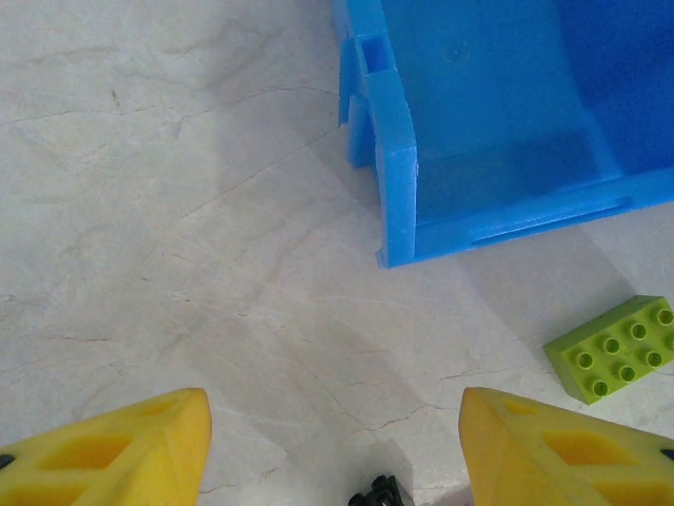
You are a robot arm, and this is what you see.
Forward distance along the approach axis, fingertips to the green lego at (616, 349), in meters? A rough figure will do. 0.10
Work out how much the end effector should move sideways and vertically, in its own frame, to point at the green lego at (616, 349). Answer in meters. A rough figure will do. 0.15 right, then 0.06 down
